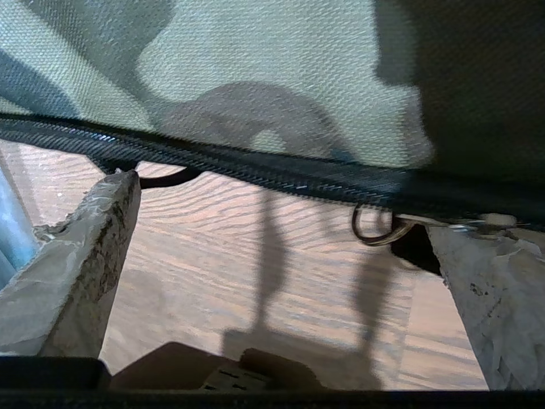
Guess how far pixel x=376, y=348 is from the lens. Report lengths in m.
0.324 m
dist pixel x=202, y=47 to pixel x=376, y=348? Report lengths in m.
0.306 m
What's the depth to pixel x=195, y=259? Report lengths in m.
0.365 m
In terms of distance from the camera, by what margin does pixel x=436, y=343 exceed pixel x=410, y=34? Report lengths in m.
0.224 m
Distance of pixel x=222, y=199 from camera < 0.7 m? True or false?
true
